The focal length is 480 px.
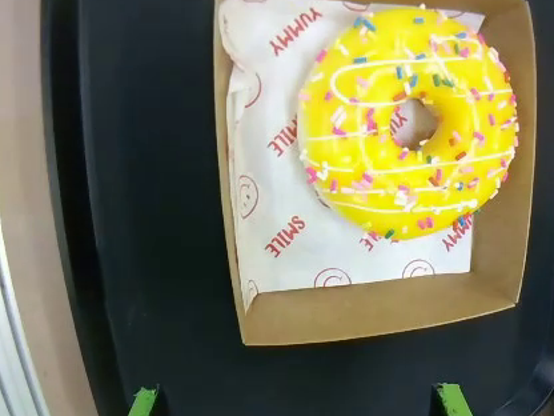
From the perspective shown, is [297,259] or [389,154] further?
[297,259]

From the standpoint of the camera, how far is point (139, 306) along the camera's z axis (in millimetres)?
218

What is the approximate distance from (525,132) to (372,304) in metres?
0.10

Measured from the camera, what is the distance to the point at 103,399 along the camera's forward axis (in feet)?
0.71

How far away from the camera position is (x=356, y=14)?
0.20 m

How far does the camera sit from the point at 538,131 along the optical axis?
0.23 m

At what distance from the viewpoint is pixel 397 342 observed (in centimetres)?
23.9

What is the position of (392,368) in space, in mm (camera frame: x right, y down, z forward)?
(61, 86, 242)

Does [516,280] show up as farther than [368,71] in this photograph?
Yes

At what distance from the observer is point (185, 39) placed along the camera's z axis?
198mm

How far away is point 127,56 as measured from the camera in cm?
19.6

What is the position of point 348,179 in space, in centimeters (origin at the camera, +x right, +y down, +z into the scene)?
(2.7, -1.1, 18.2)

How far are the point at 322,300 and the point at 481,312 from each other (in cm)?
7.4

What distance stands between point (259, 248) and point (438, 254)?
0.287ft

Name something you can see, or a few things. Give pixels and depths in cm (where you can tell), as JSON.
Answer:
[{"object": "tray", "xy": [132, 183], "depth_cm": 20.7}, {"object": "donut", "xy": [409, 119]}]

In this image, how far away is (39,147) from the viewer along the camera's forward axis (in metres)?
0.20

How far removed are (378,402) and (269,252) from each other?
10.8cm
